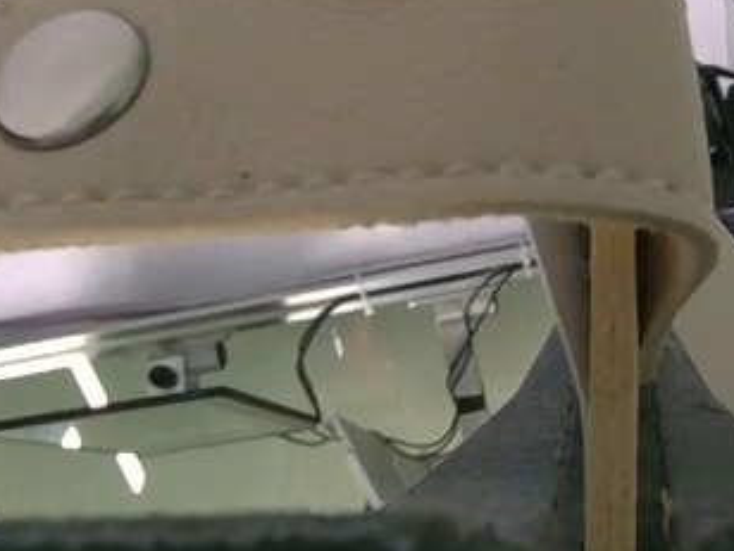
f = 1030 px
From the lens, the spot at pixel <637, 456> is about 0.085 m away.
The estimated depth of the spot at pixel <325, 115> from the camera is 0.072 m.
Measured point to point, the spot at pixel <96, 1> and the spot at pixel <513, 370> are 1.006 m apart.
